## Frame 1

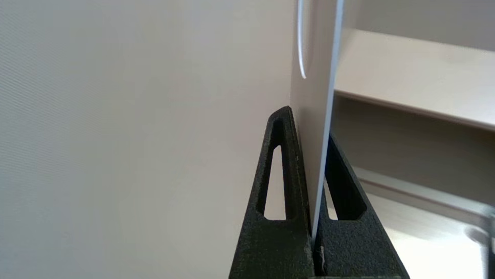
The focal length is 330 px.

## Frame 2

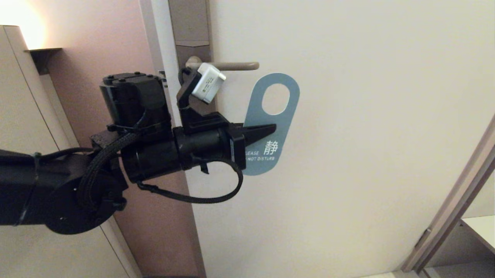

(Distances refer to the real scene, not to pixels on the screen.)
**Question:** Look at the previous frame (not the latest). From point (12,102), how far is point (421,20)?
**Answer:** 119.7 cm.

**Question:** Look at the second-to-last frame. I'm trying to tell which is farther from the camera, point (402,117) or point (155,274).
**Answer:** Point (402,117).

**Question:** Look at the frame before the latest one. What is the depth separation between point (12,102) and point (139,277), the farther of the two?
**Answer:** 17.1 cm.

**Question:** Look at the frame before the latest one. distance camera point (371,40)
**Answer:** 115.8 cm.

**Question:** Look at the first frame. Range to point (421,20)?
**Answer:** 107.9 cm.

